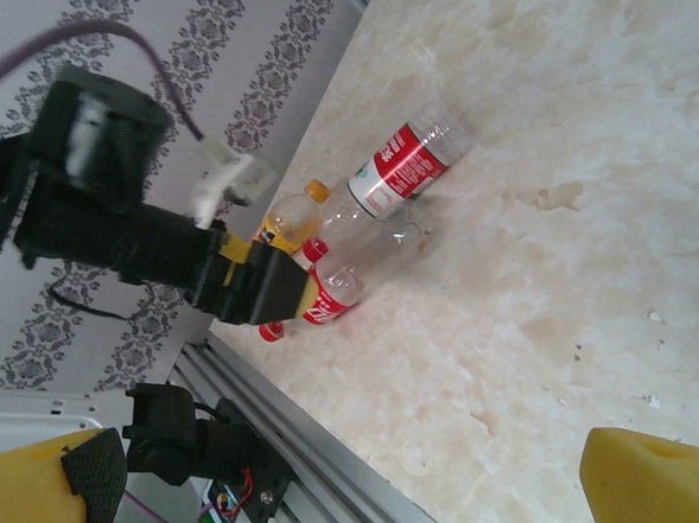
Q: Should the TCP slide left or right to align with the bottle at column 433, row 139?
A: Right, as far as I can tell.
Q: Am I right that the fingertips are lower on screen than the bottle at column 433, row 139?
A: Yes.
